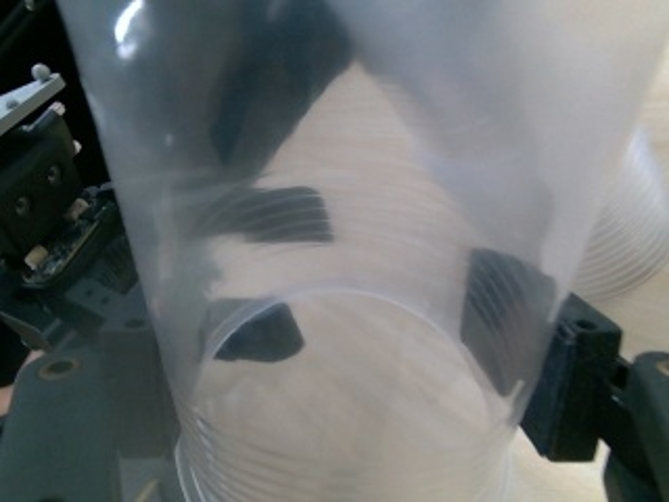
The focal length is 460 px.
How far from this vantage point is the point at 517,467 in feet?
0.602

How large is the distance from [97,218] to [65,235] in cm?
1.4

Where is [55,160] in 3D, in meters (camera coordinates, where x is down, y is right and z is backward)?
(-0.038, -0.116, -0.179)

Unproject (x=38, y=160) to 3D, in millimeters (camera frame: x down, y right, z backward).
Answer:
(-36, -118, -171)

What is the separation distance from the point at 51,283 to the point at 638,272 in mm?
231

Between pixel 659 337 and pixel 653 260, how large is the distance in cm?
3.1

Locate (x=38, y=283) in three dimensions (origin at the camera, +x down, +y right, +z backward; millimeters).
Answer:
(13, -114, -165)

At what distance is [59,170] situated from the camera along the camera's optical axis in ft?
0.597

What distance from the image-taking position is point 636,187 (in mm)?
180

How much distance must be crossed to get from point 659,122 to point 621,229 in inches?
3.55

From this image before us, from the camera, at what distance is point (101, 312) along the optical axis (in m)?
0.154

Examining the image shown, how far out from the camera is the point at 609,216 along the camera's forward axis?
0.176 metres

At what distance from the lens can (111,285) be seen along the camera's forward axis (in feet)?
0.606

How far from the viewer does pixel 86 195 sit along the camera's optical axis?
19.7 centimetres

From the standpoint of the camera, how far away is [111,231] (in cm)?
19.0

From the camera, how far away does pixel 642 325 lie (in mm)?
185
